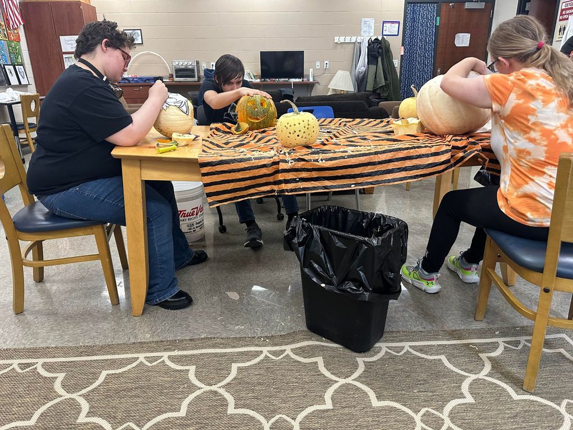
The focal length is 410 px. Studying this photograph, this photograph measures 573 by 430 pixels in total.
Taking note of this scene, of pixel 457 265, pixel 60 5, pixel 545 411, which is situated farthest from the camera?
pixel 60 5

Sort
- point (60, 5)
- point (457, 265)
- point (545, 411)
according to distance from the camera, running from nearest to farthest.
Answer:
point (545, 411) < point (457, 265) < point (60, 5)

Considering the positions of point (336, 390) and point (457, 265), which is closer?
point (336, 390)

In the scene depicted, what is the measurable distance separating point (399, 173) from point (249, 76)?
5.58 m

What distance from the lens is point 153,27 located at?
22.0ft

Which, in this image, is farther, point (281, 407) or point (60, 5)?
point (60, 5)

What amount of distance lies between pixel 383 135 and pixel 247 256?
105cm

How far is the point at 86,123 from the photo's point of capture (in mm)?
1520

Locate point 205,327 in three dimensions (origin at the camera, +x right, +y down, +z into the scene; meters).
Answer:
(-0.34, 0.47, 1.67)

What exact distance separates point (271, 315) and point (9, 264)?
1577 mm

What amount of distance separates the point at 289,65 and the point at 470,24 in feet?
10.9

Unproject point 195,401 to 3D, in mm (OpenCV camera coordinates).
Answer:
(-290, 592, 1287)

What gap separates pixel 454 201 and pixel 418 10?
6589mm

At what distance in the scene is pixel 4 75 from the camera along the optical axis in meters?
5.58

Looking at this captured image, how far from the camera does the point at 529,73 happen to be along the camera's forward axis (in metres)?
1.29

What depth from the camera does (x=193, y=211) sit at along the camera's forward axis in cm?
237

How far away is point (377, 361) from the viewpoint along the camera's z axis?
4.78ft

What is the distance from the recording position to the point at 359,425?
3.92 ft

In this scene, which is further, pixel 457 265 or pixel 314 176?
pixel 457 265

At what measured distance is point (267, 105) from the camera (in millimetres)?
1946

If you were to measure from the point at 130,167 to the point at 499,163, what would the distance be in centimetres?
144

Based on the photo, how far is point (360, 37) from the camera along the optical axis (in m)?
6.91

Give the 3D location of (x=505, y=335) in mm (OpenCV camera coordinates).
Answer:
(859, 471, 1590)
